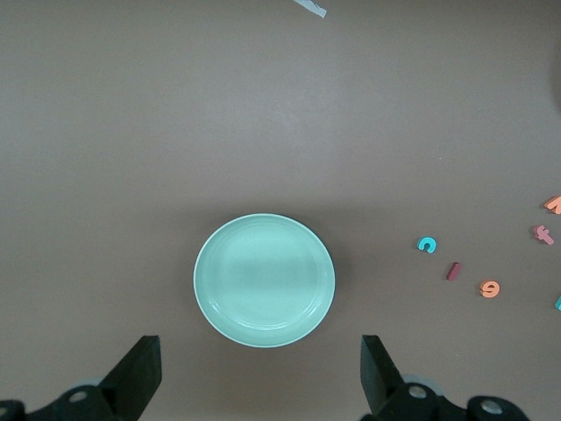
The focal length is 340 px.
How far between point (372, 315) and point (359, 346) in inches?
2.14

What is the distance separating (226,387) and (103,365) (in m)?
0.194

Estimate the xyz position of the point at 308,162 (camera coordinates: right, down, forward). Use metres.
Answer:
(0.036, -0.072, 0.472)

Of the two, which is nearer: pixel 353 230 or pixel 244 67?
pixel 244 67

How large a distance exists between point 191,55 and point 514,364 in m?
0.660

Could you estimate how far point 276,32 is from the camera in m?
0.443

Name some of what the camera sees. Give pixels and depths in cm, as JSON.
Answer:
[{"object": "green plate", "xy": [263, 281], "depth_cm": 49.7}]

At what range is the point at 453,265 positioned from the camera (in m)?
0.495

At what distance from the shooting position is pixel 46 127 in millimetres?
463

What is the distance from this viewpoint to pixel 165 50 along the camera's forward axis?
0.446 m

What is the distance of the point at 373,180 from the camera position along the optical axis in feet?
1.561

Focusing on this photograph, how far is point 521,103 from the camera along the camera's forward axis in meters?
0.458

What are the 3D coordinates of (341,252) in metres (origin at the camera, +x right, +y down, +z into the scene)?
(0.084, 0.055, 0.493)

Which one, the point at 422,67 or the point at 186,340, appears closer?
the point at 422,67

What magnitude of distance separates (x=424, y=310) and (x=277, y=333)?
22.4 centimetres

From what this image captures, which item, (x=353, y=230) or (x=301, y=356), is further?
(x=301, y=356)

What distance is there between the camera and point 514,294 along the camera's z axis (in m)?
0.505

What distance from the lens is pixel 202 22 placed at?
44.0 centimetres
